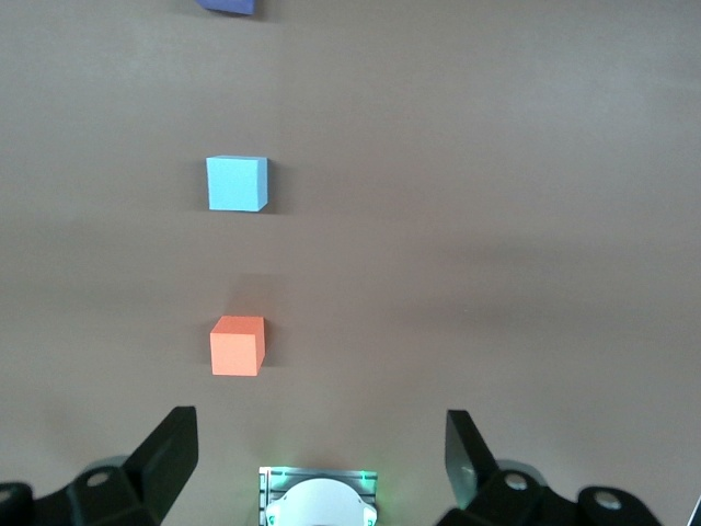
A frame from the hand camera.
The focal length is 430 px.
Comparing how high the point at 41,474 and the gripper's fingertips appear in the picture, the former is lower.
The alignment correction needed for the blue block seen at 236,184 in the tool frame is 12.4 cm left and 11.4 cm up.
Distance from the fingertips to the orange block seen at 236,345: 43.2 cm.
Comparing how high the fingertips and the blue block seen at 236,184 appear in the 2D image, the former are lower.
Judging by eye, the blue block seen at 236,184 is 49.8 cm from the camera.
